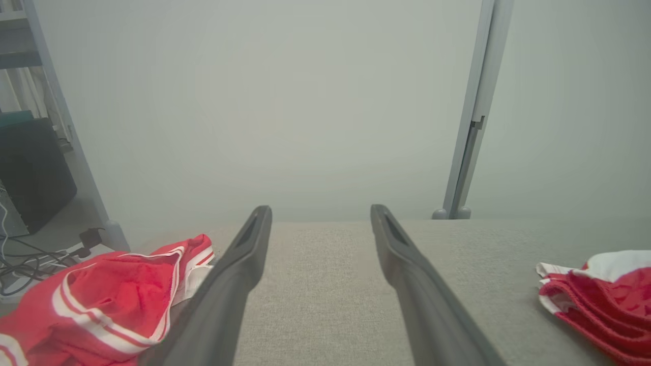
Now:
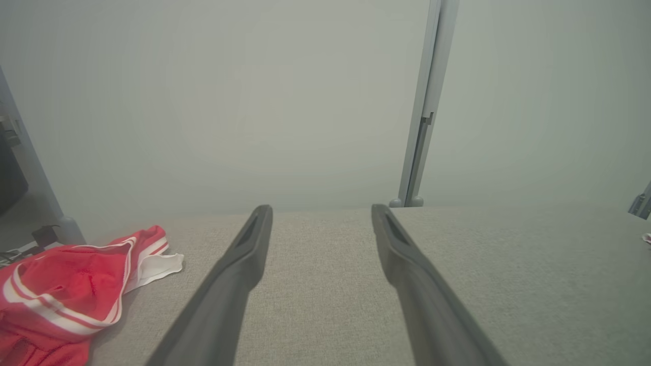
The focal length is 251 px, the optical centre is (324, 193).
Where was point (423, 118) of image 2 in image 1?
[473, 122]
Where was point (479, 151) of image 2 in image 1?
[535, 158]
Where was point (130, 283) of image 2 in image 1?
[177, 295]
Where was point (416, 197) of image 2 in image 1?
[462, 208]
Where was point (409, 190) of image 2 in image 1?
[455, 201]
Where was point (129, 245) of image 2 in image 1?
[177, 255]
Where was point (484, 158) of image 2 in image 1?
[541, 166]
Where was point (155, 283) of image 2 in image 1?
hidden
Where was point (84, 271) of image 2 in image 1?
[131, 282]
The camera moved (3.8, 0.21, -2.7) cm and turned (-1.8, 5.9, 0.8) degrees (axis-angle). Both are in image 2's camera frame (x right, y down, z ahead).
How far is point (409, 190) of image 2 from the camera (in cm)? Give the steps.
In image 1: (455, 201)
Lens distortion: small
Corrected for the turn = (455, 201) rotated by (1.8, -5.9, -0.8) degrees = (424, 191)
Shift in x = 424 - 409 = 15 px
Pixels from centre = 424 - 324 = 100 px
Depth = (focal length * move right - pixels from centre * move ahead) / shift = (251 * 3.8 - 100 * (-2.7)) / 15 = (953.8 - (-270)) / 15 = 1223.8 / 15 = 81.6 cm
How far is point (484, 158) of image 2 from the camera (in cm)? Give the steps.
In image 1: (541, 166)
Lens distortion: too large to triangulate
Depth: about 76.9 cm
